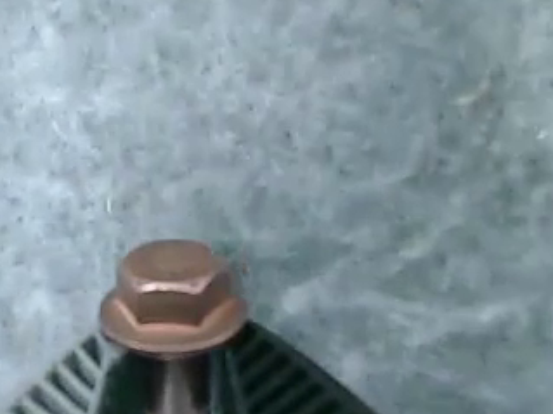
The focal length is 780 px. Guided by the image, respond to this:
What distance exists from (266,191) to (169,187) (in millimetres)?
17

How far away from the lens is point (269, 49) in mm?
133

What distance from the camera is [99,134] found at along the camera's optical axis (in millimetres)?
129

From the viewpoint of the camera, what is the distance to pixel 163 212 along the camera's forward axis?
0.430 ft

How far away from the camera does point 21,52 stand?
12.7 centimetres

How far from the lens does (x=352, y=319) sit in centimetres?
13.7

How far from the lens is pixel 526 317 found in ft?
0.46

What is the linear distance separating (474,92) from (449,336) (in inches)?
1.69

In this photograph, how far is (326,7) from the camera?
13.4cm

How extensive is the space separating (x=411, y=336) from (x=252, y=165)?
0.04 m

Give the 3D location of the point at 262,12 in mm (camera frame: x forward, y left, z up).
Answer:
(133, 2, 32)

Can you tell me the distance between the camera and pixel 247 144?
0.13 m

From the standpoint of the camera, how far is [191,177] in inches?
5.19

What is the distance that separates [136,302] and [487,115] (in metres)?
0.07

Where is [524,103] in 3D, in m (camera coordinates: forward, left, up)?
(0.139, -0.043, 0.018)

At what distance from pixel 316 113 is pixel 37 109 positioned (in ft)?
0.15

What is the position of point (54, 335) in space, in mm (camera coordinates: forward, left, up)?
(129, 37, -22)
